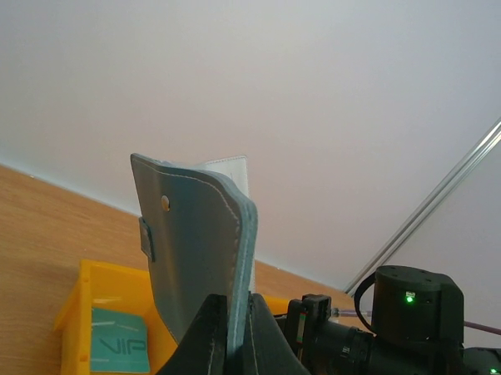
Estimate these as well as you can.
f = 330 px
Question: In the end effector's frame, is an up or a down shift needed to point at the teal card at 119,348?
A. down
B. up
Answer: A

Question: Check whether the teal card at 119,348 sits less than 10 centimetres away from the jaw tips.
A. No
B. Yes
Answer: A

